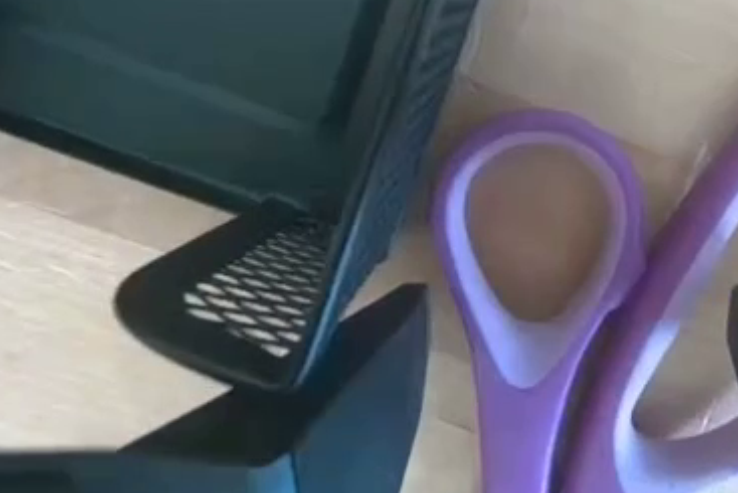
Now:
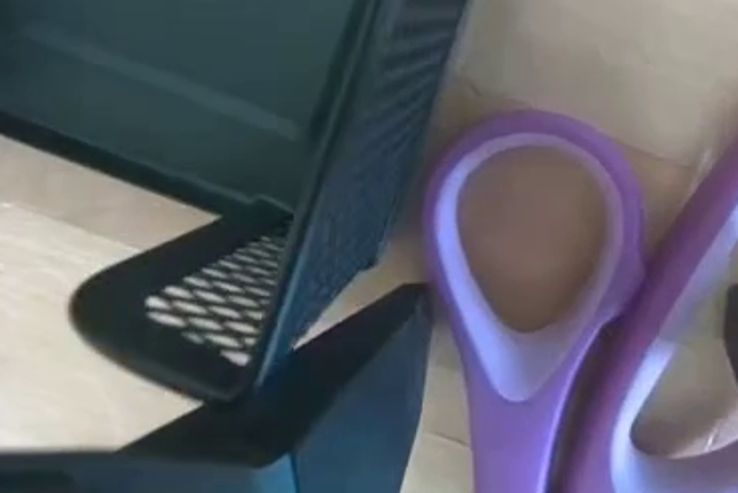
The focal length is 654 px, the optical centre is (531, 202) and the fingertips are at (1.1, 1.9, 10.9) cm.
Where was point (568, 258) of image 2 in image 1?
[571, 251]
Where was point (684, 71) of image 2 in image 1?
[681, 70]
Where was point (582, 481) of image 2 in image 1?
[585, 464]
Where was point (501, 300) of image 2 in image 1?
[508, 292]
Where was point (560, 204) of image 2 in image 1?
[562, 199]
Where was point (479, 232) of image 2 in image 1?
[486, 227]
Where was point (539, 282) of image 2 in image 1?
[544, 274]
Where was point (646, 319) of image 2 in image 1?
[647, 309]
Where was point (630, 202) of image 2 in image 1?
[632, 197]
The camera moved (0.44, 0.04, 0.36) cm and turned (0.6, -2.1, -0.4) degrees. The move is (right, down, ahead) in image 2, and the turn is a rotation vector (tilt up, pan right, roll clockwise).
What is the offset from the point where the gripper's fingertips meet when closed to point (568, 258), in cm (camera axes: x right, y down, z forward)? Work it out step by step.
Same point in image 1: (571, 251)
Lens distortion: small
With the camera's turn undone = (571, 251) rotated by (-0.6, 2.1, 0.4) degrees = (595, 258)
Parallax in x = 595 - 568 = 27 px
Pixels from centre = 595 - 531 = 64 px
Depth = (focal length * move right - pixels from centre * move ahead) / parallax = (654 * 0.44 - 64 * 0.36) / 27 = (287.76 - 23.04) / 27 = 264.72 / 27 = 9.8 cm
Right of the camera = (x - centre x) * depth / focal length = (568 - 531) * 9.8 / 654 = 0.6 cm
Down from the camera = (y - centre y) * depth / focal length = (258 - 202) * 9.8 / 654 = 0.8 cm
Offset = (right, down, depth) - fingertips = (0.6, 0.8, 9.8) - (1.1, 1.9, 10.9) = (-0.5, -1.1, -1.1) cm
If I closed now, would that point be between the fingertips? maybe
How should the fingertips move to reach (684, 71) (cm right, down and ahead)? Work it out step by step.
Same point in image 1: (681, 70)
Lens distortion: small
With the camera's turn undone = (681, 70) rotated by (-0.6, 2.1, 0.4) degrees = (707, 77)
Parallax in x = 707 - 684 = 23 px
Pixels from centre = 707 - 531 = 176 px
Depth = (focal length * move right - pixels from centre * move ahead) / parallax = (654 * 0.44 - 176 * 0.36) / 23 = (287.76 - 63.36) / 23 = 224.4 / 23 = 9.8 cm
Right of the camera = (x - centre x) * depth / focal length = (684 - 531) * 9.8 / 654 = 2.3 cm
Down from the camera = (y - centre y) * depth / focal length = (71 - 202) * 9.8 / 654 = -2.0 cm
Offset = (right, down, depth) - fingertips = (2.3, -2.0, 9.8) - (1.1, 1.9, 10.9) = (1.2, -3.9, -1.1) cm
If I closed now, would that point be between the fingertips? no
